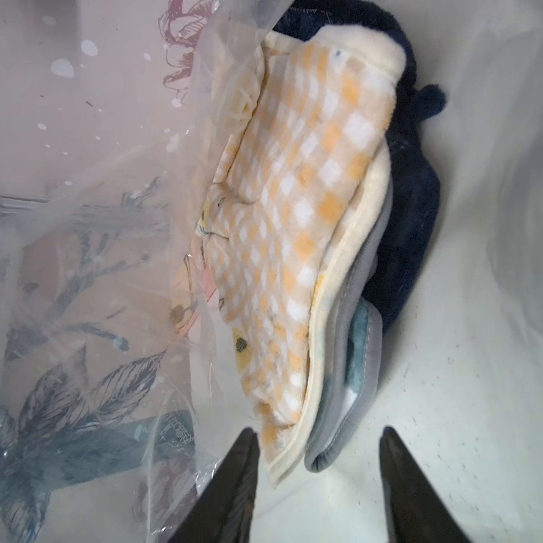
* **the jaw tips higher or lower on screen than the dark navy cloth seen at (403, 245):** lower
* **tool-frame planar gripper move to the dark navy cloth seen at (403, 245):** 5 centimetres to the right; 2 centimetres up
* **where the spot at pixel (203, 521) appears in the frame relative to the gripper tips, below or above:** below
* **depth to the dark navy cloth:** 18 centimetres
